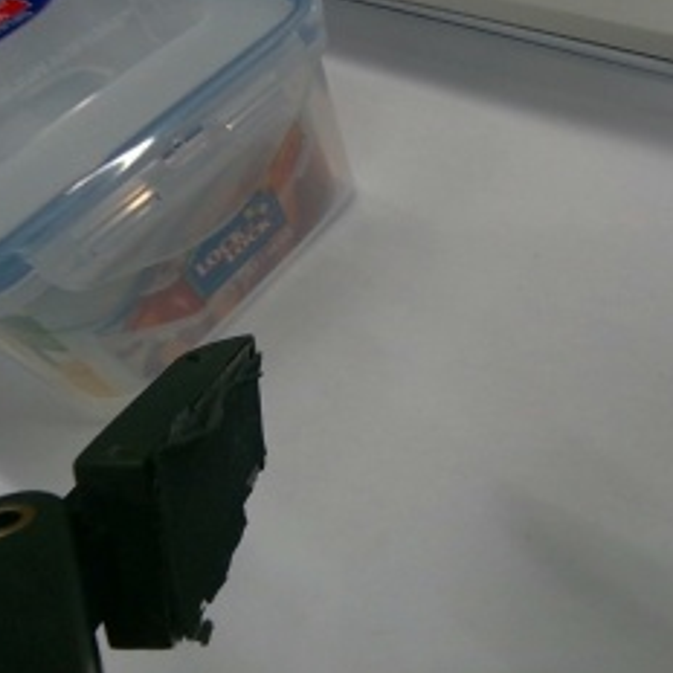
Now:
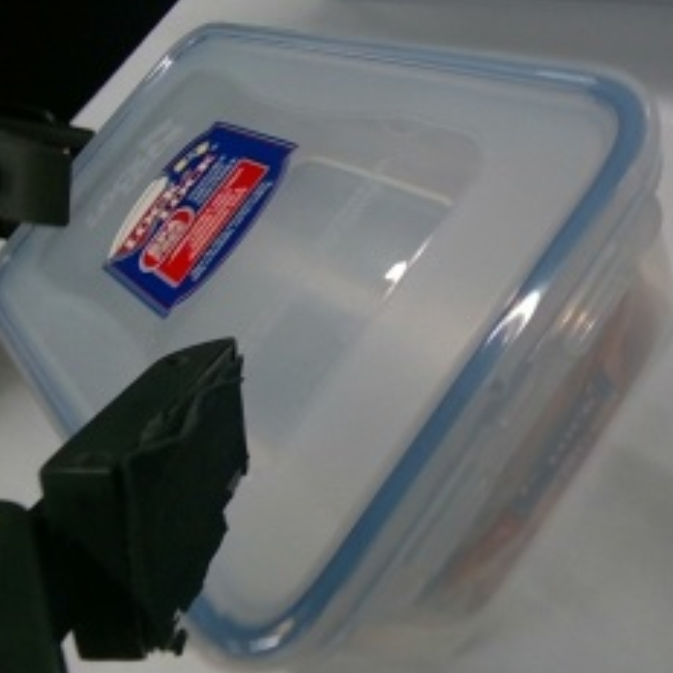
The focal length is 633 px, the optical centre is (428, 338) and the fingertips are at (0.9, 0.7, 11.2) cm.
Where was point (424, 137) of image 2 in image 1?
out of view
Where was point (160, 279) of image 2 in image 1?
out of view
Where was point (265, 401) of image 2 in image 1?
out of view
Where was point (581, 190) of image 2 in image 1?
[261, 31]
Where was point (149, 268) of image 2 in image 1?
out of view
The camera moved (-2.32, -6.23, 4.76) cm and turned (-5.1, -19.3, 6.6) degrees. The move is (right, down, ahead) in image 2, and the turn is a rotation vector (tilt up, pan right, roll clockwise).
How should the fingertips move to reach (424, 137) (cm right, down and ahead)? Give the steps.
In image 1: out of view, so can't triangulate
Estimated depth ≈ 13.1 cm
Right of the camera = (x - centre x) · depth / focal length = (424 - 428) · 13.1 / 633 = -0.1 cm
Down from the camera = (y - centre y) · depth / focal length = (137 - 338) · 13.1 / 633 = -4.2 cm
From the fingertips = (right, down, depth) - fingertips = (-0.1, -4.2, 13.1) - (0.9, 0.7, 11.2) = (-1.0, -4.9, 1.9) cm
Is that point where the fingertips would close? no
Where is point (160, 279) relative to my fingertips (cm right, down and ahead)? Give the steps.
In image 1: out of view, so can't triangulate
Estimated depth ≈ 15.3 cm
Right of the camera = (x - centre x) · depth / focal length = (160 - 428) · 15.3 / 633 = -6.5 cm
Down from the camera = (y - centre y) · depth / focal length = (279 - 338) · 15.3 / 633 = -1.4 cm
From the fingertips = (right, down, depth) - fingertips = (-6.5, -1.4, 15.3) - (0.9, 0.7, 11.2) = (-7.4, -2.1, 4.1) cm
Is that point where the fingertips would close? no
